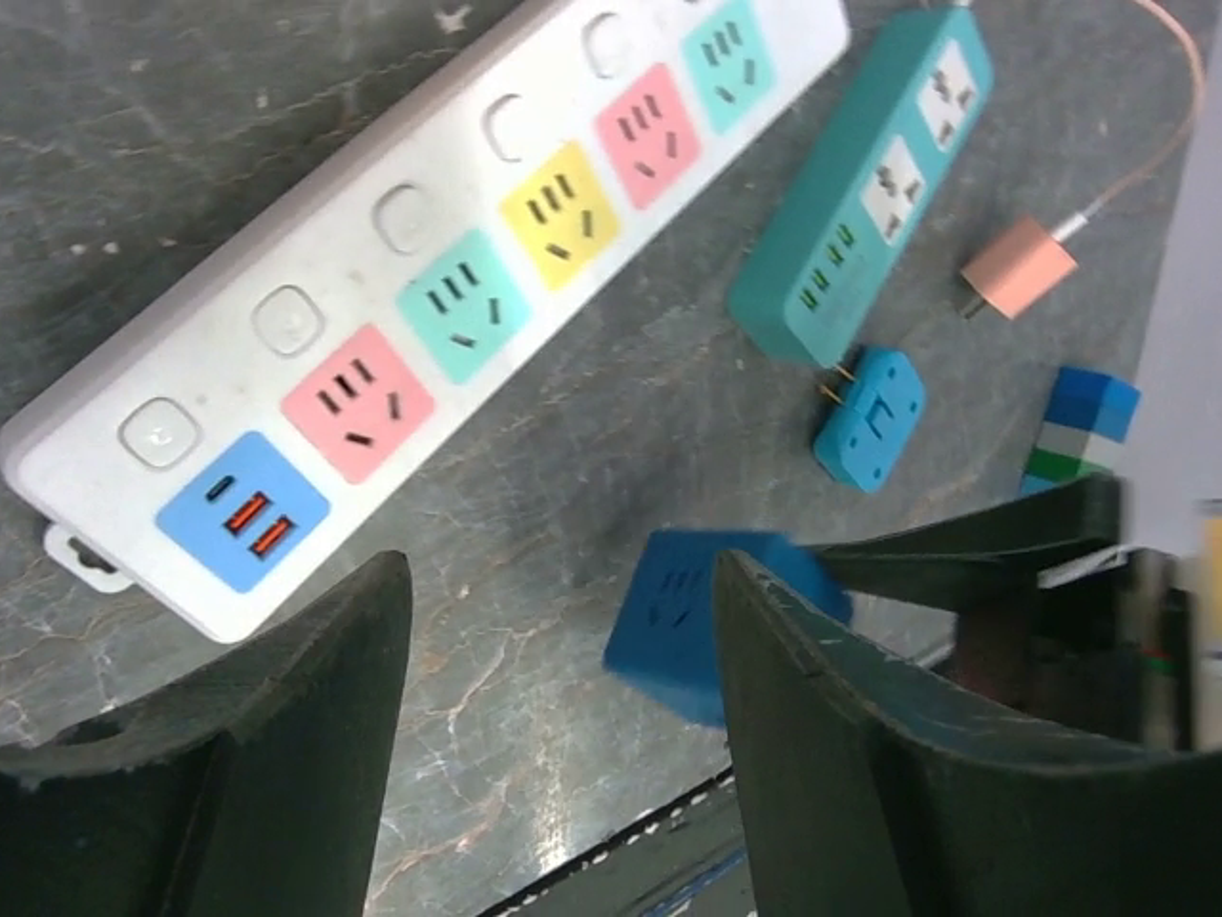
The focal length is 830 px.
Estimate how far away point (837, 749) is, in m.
0.080
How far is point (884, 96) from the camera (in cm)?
33.8
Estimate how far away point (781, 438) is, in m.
0.395
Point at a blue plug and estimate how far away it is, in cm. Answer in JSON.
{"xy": [867, 430], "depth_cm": 40.6}
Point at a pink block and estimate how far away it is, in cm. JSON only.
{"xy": [361, 402], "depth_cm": 22.9}
